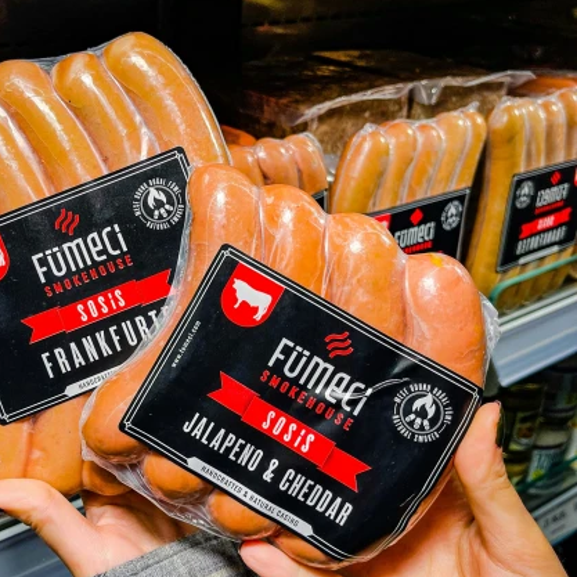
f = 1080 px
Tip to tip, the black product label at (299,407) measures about 11.2 centimetres.
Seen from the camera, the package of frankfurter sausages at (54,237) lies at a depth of 41.9 centimetres.
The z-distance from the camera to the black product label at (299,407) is 40.3 centimetres.
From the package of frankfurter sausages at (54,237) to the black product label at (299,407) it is 11.5 centimetres.
